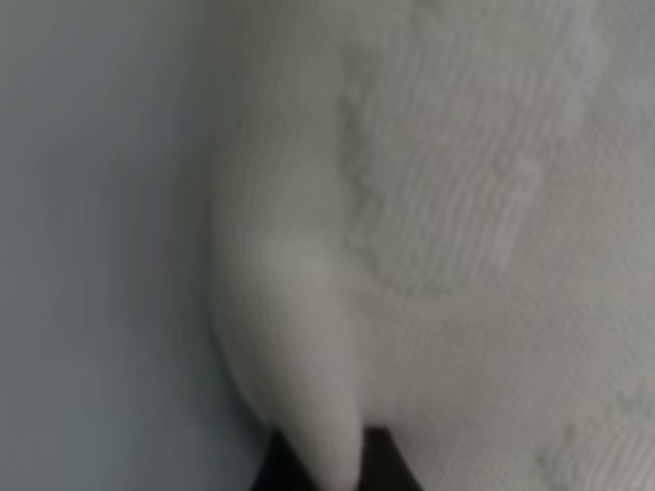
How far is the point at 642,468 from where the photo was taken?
0.11m

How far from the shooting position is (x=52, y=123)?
0.314 feet

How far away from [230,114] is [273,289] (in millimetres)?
23

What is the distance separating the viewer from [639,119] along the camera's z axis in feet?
0.34

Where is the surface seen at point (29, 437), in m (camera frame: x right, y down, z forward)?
(-0.042, 0.027, 0.108)

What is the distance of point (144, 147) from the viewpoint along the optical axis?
98mm

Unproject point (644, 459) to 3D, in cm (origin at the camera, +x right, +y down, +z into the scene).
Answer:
(4.4, 3.0, 10.9)

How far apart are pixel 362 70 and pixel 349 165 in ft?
0.04

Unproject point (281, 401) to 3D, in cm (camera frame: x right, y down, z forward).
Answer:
(-0.6, 2.1, 10.3)

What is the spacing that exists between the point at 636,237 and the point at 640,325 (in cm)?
1.3

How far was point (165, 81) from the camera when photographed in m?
0.10

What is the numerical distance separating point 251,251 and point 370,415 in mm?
30

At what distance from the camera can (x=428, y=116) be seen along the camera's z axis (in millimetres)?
99

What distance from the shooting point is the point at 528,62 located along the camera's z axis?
9.8 cm

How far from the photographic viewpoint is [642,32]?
99 mm

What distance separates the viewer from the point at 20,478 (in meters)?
0.10

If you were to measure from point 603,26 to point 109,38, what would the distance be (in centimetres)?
6.1
